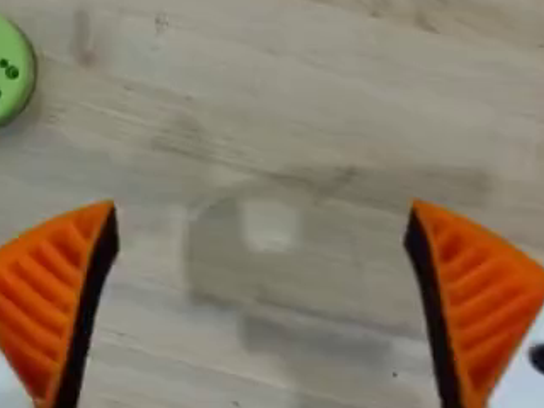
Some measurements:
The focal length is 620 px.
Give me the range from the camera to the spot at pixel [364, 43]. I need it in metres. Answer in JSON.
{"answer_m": 0.469}

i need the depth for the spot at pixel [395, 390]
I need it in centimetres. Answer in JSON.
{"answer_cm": 47.5}

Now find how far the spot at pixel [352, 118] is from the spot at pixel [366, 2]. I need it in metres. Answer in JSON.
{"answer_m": 0.087}

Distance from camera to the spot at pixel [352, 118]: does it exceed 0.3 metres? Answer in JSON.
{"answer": true}

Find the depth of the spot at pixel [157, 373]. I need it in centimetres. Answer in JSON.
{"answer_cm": 46.5}

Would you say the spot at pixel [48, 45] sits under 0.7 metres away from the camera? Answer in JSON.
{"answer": true}

